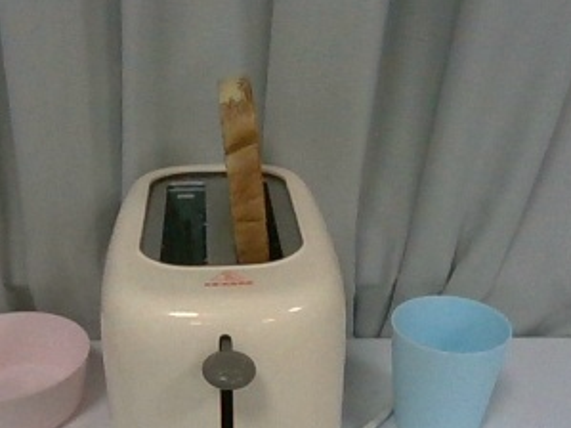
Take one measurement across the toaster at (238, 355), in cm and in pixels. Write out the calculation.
Physical size: about 11.9 cm
Edges: (104, 355), (342, 355)
Size in the image = 342 - 104 = 238 px
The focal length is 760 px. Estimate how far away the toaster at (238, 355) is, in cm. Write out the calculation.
Distance = focal length * physical size / size in the image = 760 * 11.9 / 238 = 38.0 cm
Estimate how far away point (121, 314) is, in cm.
36.6
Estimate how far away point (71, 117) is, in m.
0.49
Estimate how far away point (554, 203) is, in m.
0.54
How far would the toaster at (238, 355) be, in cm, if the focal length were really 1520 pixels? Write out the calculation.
Distance = focal length * physical size / size in the image = 1520 * 11.9 / 238 = 76.0 cm
